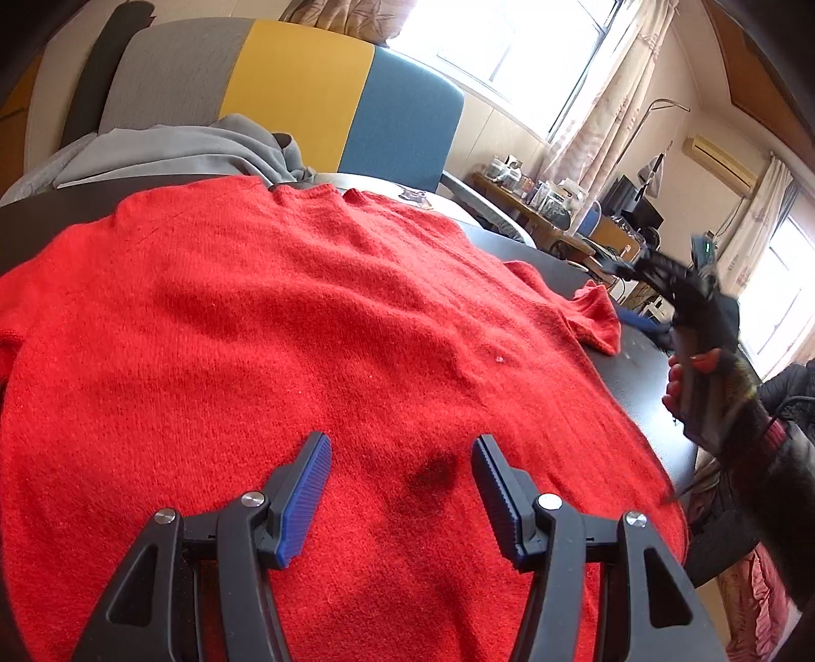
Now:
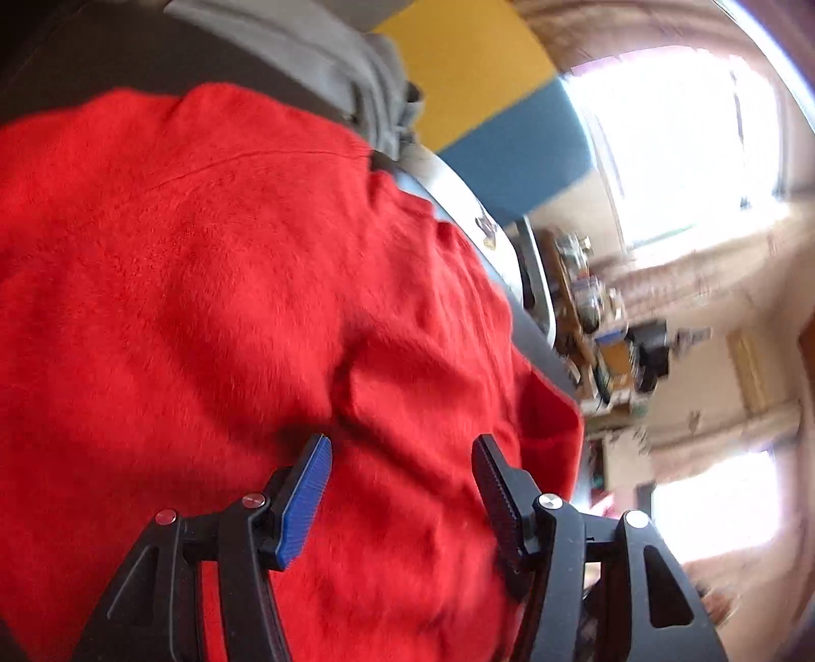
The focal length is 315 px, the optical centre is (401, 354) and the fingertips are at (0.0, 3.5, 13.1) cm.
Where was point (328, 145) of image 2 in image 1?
[228, 188]
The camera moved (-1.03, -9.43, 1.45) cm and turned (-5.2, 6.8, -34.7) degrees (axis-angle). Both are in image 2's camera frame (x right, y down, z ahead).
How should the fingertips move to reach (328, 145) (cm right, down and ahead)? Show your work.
In image 1: (228, 188)
Lens distortion: too large to triangulate
Estimated depth ≈ 18.0 cm
Right of the camera ≈ -5.1 cm
Down from the camera ≈ -14.6 cm
Offset = (right, down, depth) - fingertips = (-5.1, -14.6, 18.0) - (0.0, 3.5, 13.1) = (-5.1, -18.1, 4.9) cm
Is that point where the fingertips would close? no
